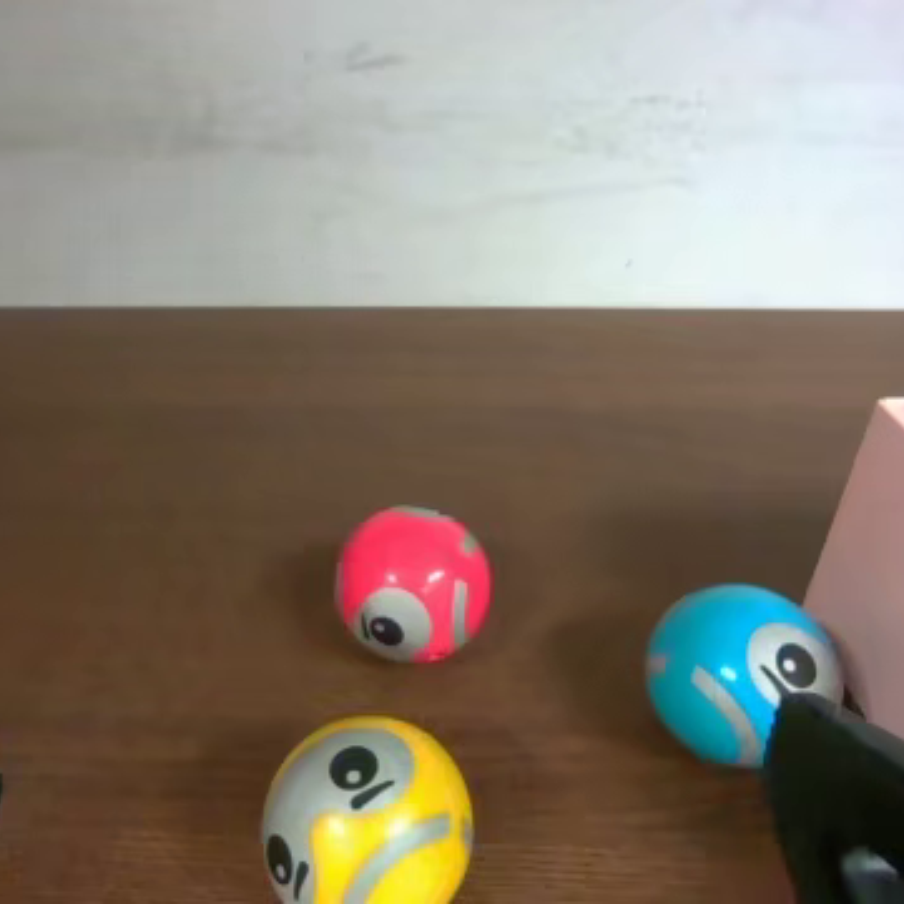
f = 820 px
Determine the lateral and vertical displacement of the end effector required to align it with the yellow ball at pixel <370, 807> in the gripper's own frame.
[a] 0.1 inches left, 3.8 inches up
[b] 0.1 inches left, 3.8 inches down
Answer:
b
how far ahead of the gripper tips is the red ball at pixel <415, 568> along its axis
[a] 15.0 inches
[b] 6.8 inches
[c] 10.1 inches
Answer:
b
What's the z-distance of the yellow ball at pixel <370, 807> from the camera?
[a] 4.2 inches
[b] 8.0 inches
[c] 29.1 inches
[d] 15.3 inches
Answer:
b
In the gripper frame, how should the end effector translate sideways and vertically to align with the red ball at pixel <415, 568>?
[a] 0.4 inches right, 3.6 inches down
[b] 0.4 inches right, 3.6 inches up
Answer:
a
